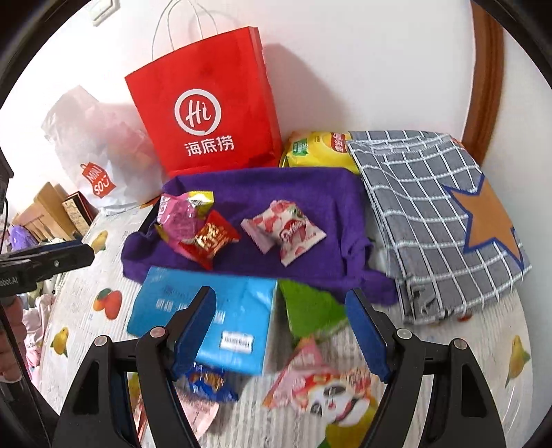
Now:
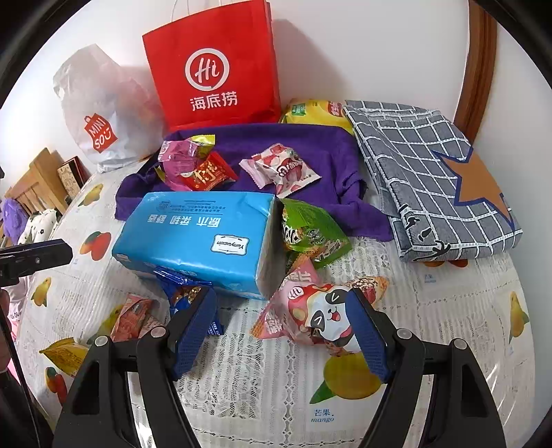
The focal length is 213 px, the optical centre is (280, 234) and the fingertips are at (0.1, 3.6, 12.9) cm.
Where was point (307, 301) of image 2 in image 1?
[307, 393]
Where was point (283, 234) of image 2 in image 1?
[287, 318]
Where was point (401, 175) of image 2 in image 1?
[409, 232]
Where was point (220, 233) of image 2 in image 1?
[226, 329]
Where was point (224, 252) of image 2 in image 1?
[232, 350]
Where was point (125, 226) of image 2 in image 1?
[134, 306]
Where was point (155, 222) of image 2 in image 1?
[163, 309]
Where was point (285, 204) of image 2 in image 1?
[287, 290]
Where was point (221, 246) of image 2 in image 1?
[229, 344]
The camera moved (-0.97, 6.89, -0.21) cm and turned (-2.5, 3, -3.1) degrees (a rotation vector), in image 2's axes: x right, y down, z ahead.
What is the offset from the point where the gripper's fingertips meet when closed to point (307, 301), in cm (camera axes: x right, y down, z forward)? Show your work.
Same point in image 1: (307, 393)
Lens distortion: too large to triangulate
Estimated depth ~ 13.2 cm
Right of the camera ~ 1.7 cm
Down from the camera ~ 4.3 cm
From the fingertips = (right, down, depth) - fingertips = (1.7, 4.3, 13.2) - (0.1, 3.6, 12.9) = (1.6, 0.7, 0.3) cm
Would the fingertips close on that exact spot? yes
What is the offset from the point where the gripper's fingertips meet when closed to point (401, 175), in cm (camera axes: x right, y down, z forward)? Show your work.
Same point in image 1: (409, 232)
Lens distortion: too large to triangulate
Estimated depth ~ 21.6 cm
Right of the camera ~ 14.3 cm
Down from the camera ~ -7.0 cm
From the fingertips = (right, down, depth) - fingertips = (14.3, -7.0, 21.6) - (0.1, 3.6, 12.9) = (14.2, -10.6, 8.7) cm
Would the fingertips close on that exact spot? no
